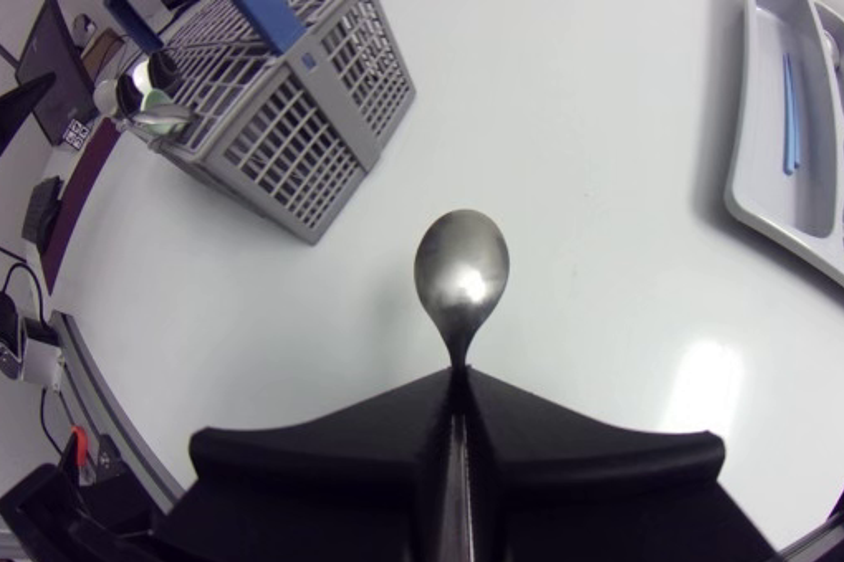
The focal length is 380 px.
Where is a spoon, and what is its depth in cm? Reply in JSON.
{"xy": [462, 253], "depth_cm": 11.3}
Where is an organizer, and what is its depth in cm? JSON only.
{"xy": [300, 109], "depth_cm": 17.7}
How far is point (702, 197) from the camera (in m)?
0.202
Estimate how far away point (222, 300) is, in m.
0.247
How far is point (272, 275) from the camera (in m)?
0.243
